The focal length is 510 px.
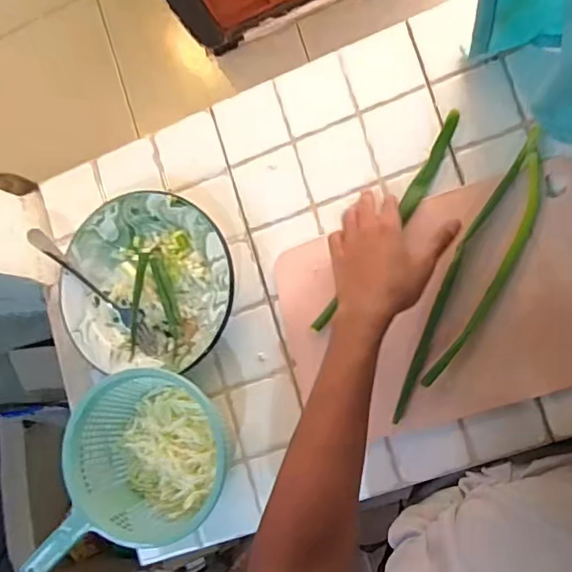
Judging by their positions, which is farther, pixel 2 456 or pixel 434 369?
pixel 2 456

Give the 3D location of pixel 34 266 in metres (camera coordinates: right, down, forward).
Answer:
(-0.312, -0.015, 0.748)

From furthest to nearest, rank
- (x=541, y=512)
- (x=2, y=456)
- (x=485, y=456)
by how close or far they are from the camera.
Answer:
1. (x=2, y=456)
2. (x=485, y=456)
3. (x=541, y=512)

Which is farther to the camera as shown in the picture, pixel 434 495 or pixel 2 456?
pixel 2 456

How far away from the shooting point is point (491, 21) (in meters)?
0.478

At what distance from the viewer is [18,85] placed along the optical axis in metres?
2.026

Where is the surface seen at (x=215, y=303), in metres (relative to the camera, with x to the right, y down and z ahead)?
(-0.071, 0.025, 0.603)

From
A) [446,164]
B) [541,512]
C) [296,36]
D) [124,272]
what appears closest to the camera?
[541,512]

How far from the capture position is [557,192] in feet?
1.697

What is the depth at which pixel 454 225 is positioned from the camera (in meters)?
0.501

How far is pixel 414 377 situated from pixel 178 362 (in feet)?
0.878

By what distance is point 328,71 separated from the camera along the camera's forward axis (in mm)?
640

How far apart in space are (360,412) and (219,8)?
1541 millimetres

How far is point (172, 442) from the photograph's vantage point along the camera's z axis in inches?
22.49

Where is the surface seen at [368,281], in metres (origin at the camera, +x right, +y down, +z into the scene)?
(0.079, -0.001, 0.466)

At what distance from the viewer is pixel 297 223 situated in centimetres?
62.0

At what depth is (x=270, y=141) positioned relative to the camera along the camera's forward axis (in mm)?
651

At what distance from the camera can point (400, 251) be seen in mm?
485

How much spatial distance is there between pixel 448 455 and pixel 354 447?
159mm

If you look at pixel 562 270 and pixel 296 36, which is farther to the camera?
pixel 296 36

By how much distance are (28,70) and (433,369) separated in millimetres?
1958

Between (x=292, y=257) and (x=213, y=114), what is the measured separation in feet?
0.680

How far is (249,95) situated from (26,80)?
5.332ft
